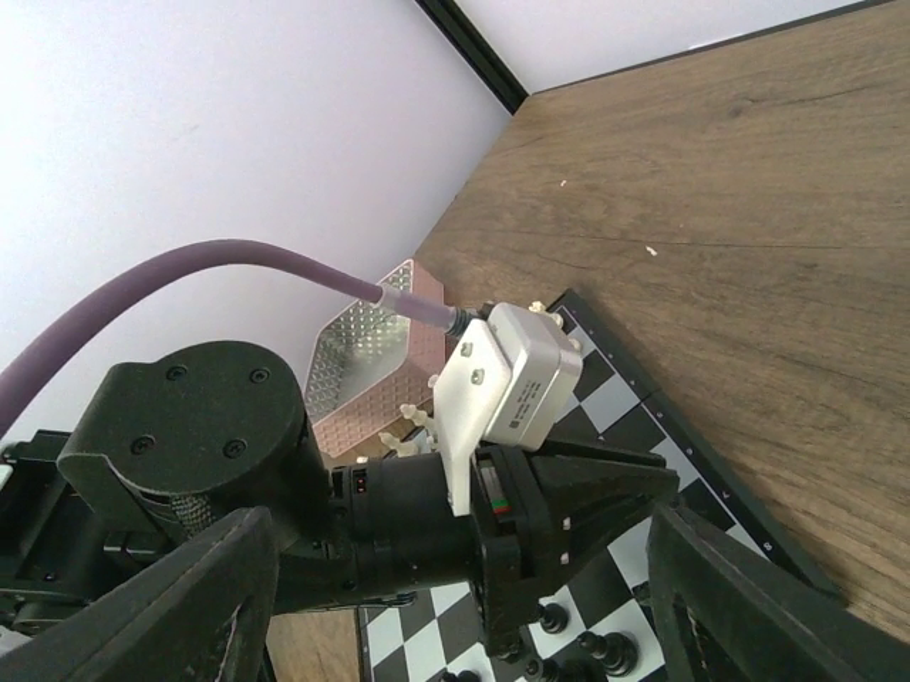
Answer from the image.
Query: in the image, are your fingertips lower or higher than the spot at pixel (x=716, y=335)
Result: lower
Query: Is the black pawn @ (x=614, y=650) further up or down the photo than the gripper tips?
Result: down
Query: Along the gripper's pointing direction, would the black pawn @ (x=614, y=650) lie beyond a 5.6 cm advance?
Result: yes
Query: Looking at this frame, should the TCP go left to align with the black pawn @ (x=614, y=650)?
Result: no
